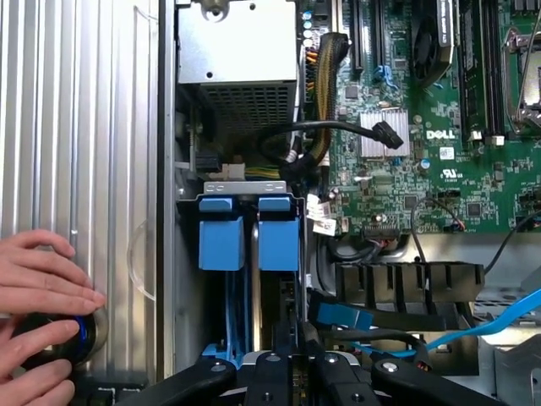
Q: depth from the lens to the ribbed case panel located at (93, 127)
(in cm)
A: The ribbed case panel located at (93, 127) sits about 35.9 cm away.
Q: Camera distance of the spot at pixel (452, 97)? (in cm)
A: The spot at pixel (452, 97) sits about 32.0 cm away.
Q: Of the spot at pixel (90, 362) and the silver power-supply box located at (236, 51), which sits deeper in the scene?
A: That would be the spot at pixel (90, 362).
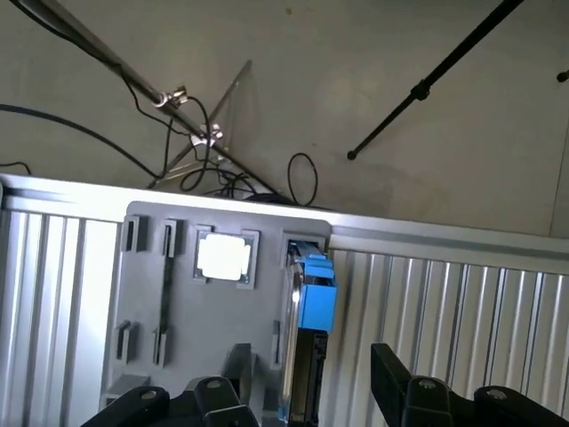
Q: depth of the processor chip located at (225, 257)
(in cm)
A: The processor chip located at (225, 257) sits about 34.1 cm away.
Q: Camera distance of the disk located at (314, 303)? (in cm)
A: The disk located at (314, 303) sits about 20.3 cm away.
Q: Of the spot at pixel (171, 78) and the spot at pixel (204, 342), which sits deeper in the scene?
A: That would be the spot at pixel (171, 78).
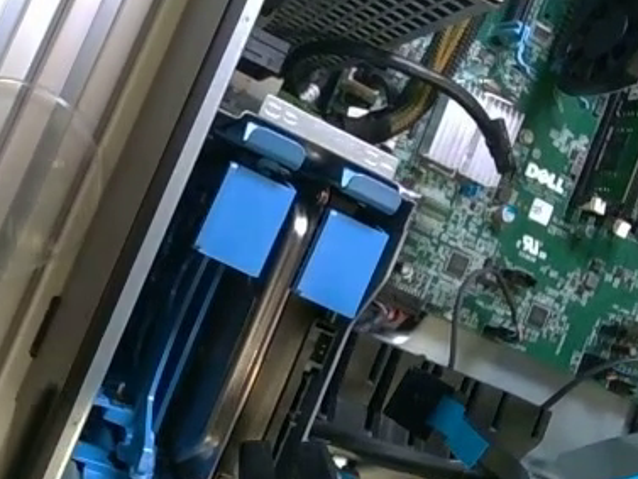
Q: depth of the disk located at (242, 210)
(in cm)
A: The disk located at (242, 210) sits about 18.3 cm away.
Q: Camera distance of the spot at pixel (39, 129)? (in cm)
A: The spot at pixel (39, 129) sits about 31.2 cm away.
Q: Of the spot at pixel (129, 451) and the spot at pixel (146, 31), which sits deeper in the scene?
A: That would be the spot at pixel (146, 31).
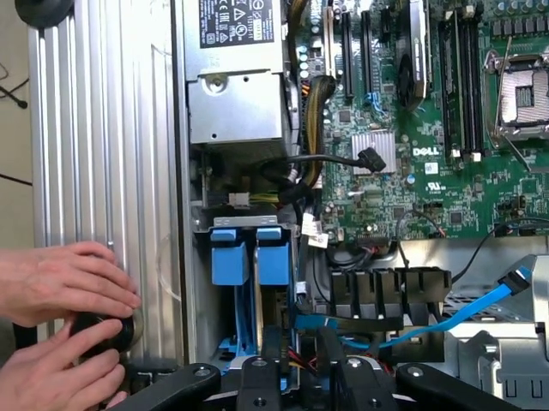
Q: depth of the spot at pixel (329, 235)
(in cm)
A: The spot at pixel (329, 235) sits about 36.7 cm away.
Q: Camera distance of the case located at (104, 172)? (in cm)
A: The case located at (104, 172) sits about 42.3 cm away.
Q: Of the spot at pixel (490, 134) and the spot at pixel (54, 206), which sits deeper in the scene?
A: That would be the spot at pixel (54, 206).
